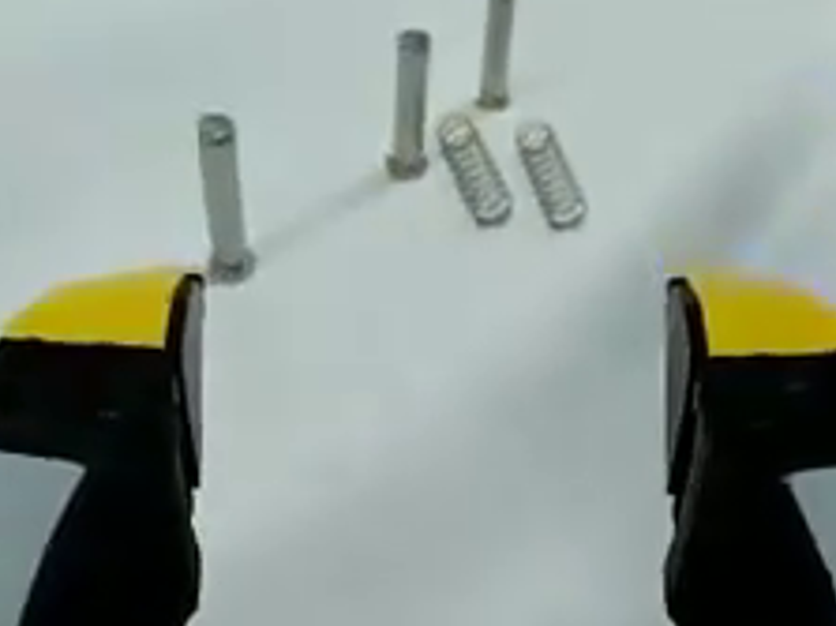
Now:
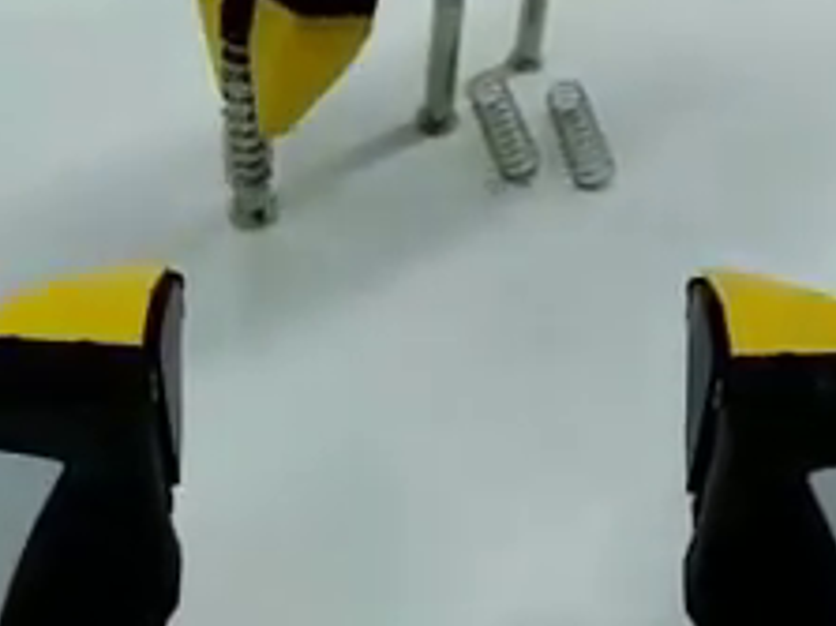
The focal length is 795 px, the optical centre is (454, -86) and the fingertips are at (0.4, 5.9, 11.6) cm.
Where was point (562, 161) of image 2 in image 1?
[534, 201]
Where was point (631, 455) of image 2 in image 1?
[617, 489]
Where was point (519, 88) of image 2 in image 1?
[487, 128]
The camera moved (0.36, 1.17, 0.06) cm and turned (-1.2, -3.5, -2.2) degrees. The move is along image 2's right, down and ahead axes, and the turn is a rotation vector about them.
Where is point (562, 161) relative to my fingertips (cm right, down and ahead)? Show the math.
Match in image 1: (534, 201)
Lens distortion: too large to triangulate
Depth by eye ≈ 28.6 cm
Right of the camera ≈ 4.0 cm
Down from the camera ≈ 9.2 cm
Offset = (right, down, depth) - fingertips = (4.0, 9.2, 28.6) - (0.4, 5.9, 11.6) = (3.6, 3.3, 17.0) cm
Between the fingers? no
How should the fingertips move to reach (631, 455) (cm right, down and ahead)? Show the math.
Match in image 1: (617, 489)
Lens distortion: too large to triangulate
Depth by eye ≈ 16.5 cm
Right of the camera ≈ 4.5 cm
Down from the camera ≈ 13.8 cm
Offset = (right, down, depth) - fingertips = (4.5, 13.8, 16.5) - (0.4, 5.9, 11.6) = (4.1, 7.9, 4.9) cm
Between the fingers? no
